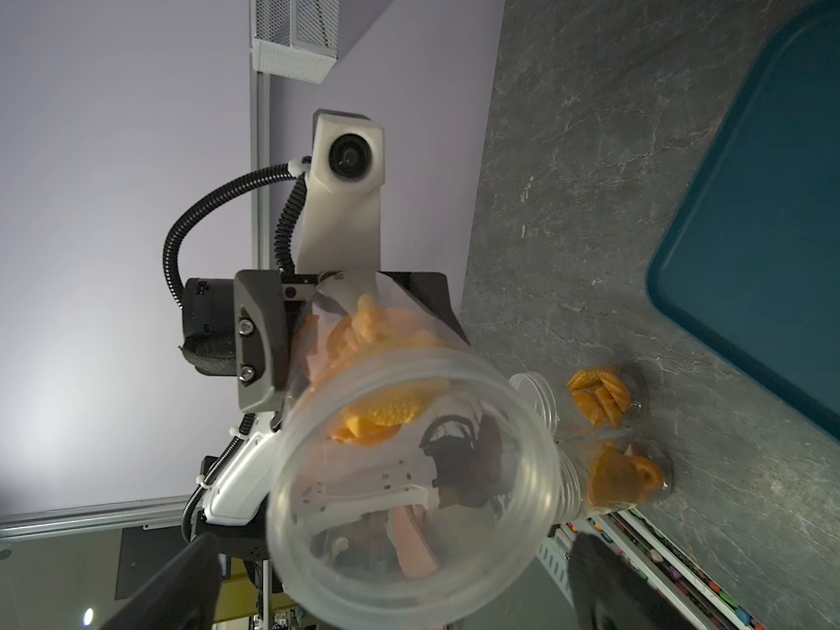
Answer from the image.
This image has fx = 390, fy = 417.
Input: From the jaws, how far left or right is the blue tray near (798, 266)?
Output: Right by 0.282 metres.
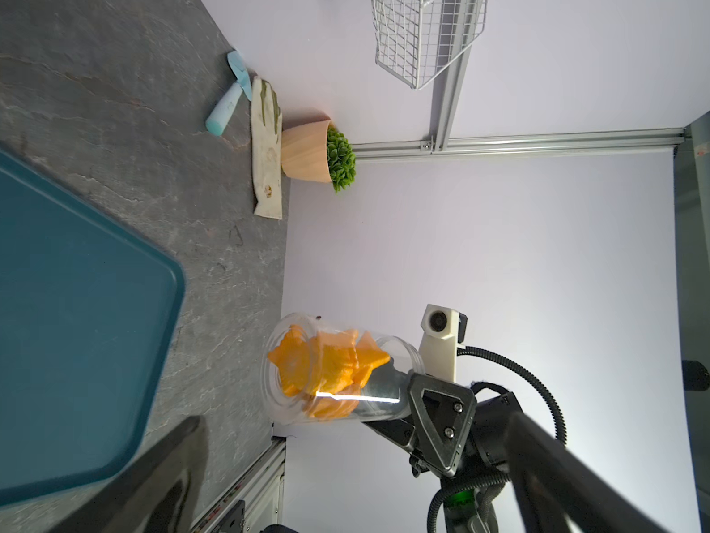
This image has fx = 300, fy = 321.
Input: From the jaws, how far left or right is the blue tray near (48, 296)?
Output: Left by 0.247 metres.
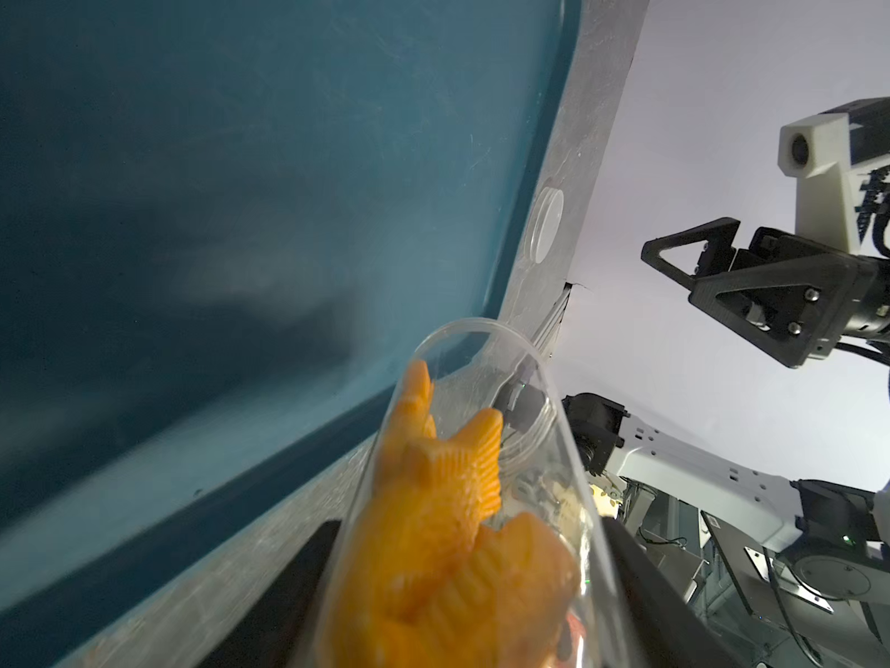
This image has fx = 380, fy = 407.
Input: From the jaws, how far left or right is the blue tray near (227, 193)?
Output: Left by 0.051 metres.
